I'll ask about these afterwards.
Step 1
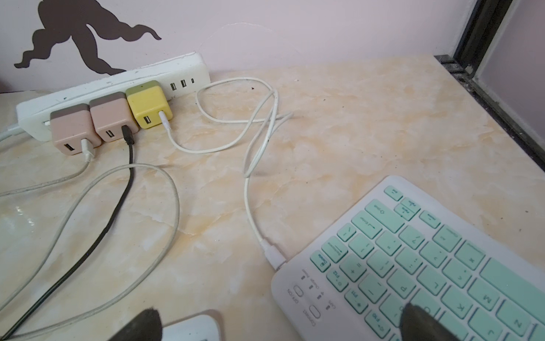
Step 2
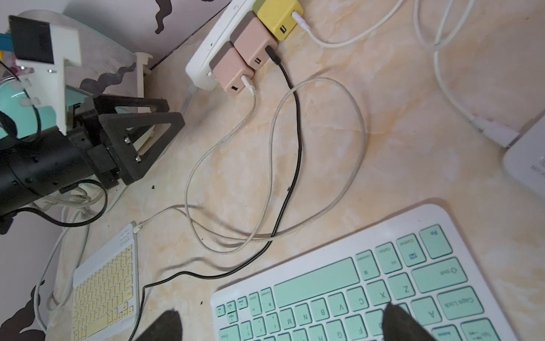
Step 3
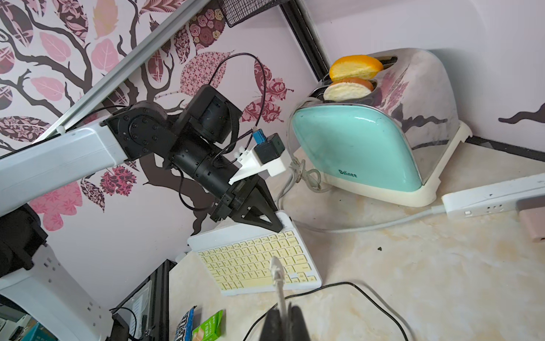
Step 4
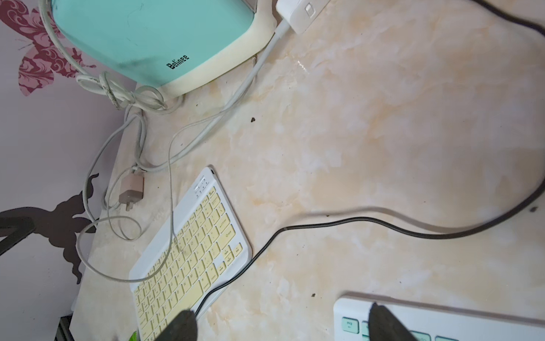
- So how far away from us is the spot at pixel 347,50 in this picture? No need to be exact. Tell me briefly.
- Approximately 0.27 m.
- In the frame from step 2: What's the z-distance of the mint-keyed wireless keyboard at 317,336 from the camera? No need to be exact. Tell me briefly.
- 0.20 m.
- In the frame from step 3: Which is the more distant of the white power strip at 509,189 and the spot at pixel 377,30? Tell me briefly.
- The spot at pixel 377,30.
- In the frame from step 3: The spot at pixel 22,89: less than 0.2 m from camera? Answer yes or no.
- No
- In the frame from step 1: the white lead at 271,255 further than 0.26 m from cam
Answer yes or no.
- No
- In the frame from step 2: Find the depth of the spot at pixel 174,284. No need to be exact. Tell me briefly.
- Around 0.34 m.
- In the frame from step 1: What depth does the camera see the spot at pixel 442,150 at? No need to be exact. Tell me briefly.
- Maybe 0.26 m.
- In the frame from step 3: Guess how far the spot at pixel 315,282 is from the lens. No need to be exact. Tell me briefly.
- Depth: 0.42 m.
